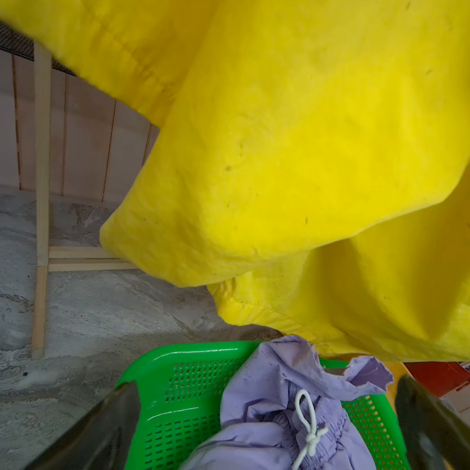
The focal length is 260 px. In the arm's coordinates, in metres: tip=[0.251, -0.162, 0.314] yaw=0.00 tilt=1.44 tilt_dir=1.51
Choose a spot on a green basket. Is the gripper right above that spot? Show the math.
Green basket: at (182, 376)
Where the gripper would land: below the image
Gap right in the image: about 0.000 m
Gap up in the image: about 0.127 m
Image right, in the arm's axes = (cos(yaw), sin(yaw)) = (cos(0.00), sin(0.00)) = (1.000, 0.000)
Image up, in the arm's axes = (-sin(yaw), cos(yaw)) = (0.000, 1.000)
Move = gap right * image right + gap up * image up = 0.000 * (1.000, 0.000) + 0.127 * (0.000, 1.000) = (0.000, 0.127) m
Goal = tip + move = (0.251, -0.162) + (0.000, 0.127) = (0.251, -0.035) m
Distance to move = sqrt(0.000^2 + 0.127^2) = 0.127 m
Lined up (within 0.02 m)? 0.127 >= 0.02, so no
